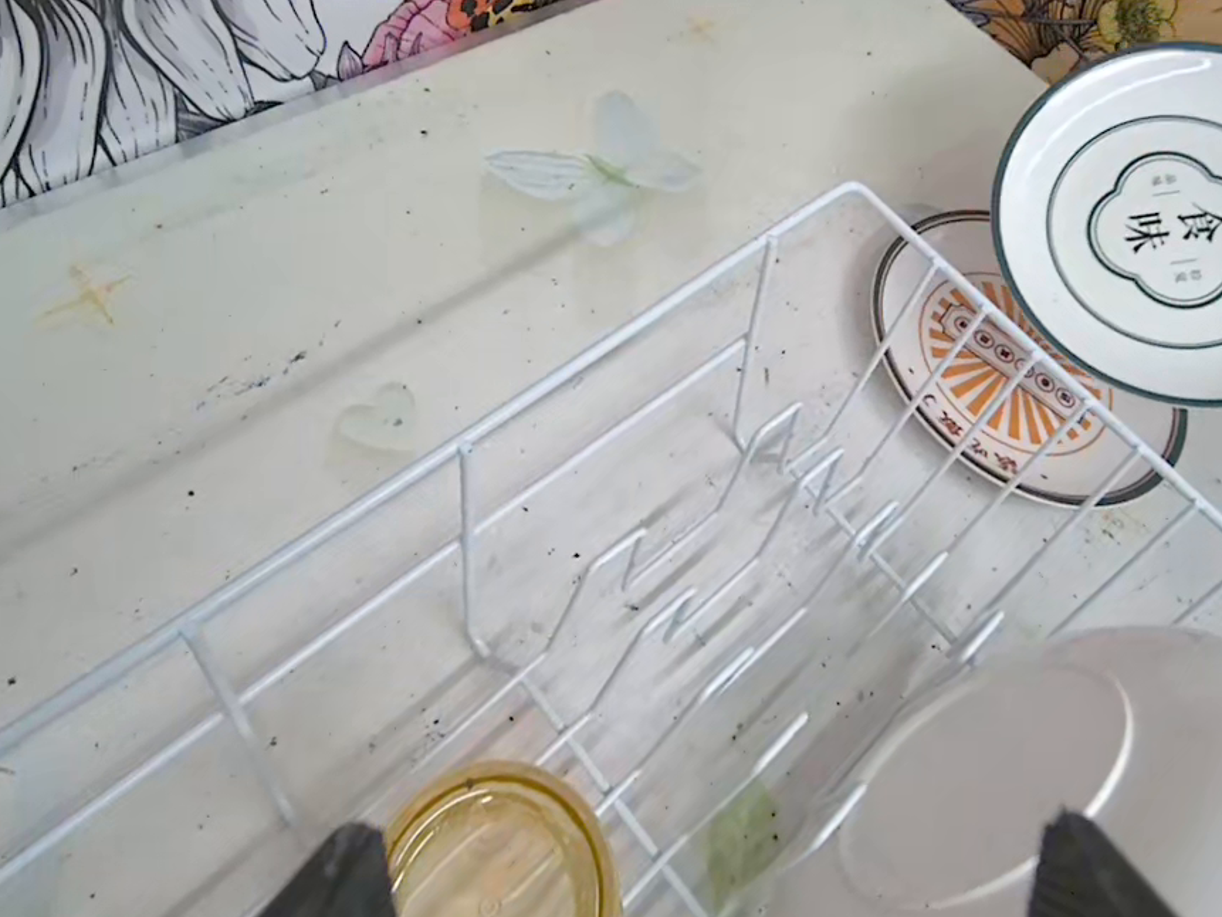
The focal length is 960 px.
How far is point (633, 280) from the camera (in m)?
0.493
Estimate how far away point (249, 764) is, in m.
0.330
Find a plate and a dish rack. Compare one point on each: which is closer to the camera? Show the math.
Plate: at (1163, 280), depth ≈ 46.0 cm
Dish rack: at (660, 588), depth ≈ 40.2 cm
Depths: 40.2 < 46.0
Closer to the camera: dish rack
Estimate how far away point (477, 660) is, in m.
0.368
